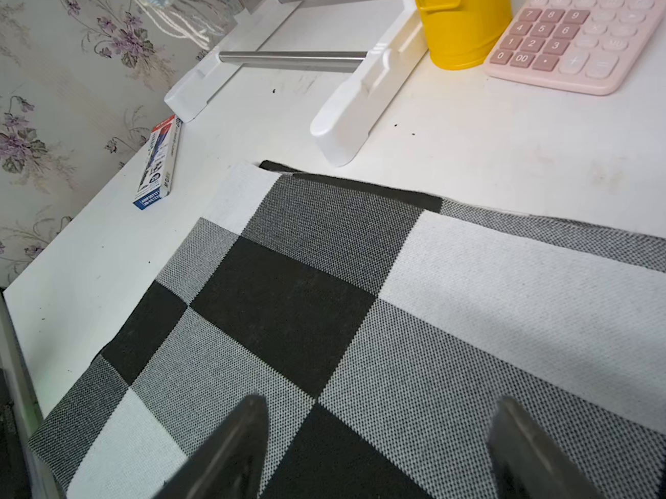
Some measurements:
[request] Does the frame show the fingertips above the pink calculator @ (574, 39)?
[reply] no
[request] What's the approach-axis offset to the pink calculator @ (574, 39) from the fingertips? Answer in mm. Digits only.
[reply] 267
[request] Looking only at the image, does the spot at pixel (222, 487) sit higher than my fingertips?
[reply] no
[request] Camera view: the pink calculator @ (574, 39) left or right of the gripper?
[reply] right
